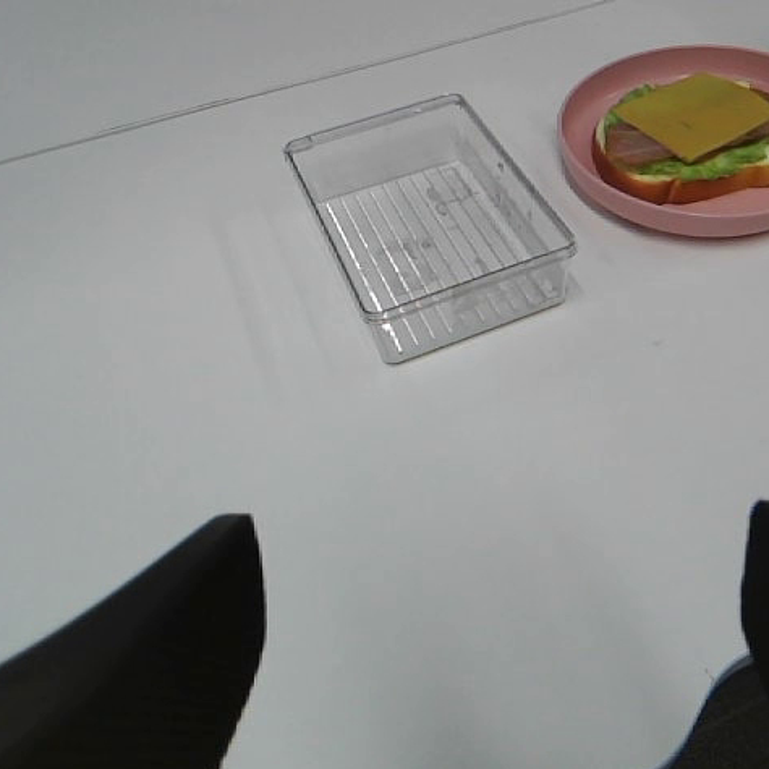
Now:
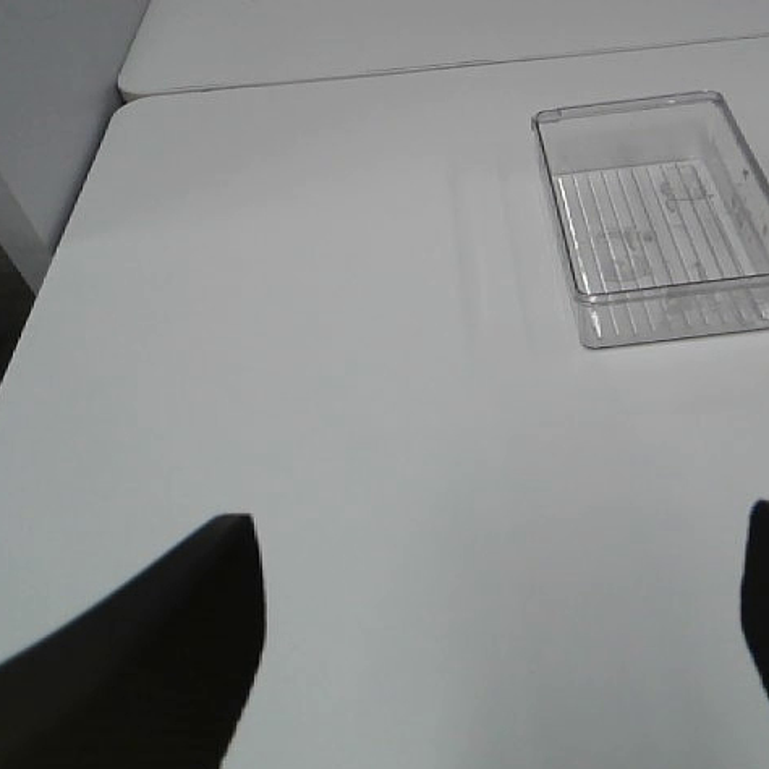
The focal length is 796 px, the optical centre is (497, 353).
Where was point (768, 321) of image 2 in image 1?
[552, 299]
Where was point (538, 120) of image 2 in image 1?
[290, 151]
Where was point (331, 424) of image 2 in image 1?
[137, 511]
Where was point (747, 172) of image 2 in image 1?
[502, 165]
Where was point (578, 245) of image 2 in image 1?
[360, 266]
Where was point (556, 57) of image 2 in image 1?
[296, 85]
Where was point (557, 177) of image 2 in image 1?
[324, 203]
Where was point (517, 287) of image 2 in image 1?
[308, 321]
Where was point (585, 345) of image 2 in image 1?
[388, 363]
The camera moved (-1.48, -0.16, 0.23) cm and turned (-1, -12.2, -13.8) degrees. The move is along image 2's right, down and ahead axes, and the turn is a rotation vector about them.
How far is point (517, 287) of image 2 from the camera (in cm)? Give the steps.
Same point in image 1: (308, 321)
Lens distortion: small
With the camera's turn undone = (308, 321) rotated by (1, 12.2, 13.8) degrees = (494, 285)
Shift in x = 494 - 517 = -23 px
Pixels from centre = 494 - 497 = -3 px
Depth = (focal length × move right - pixels from centre × move ahead) / shift = (796 × (-1.48) - (-3) × 0.23) / (-23) = (-1178.08 - (-0.69)) / (-23) = -1177.39 / (-23) = 51.2 cm
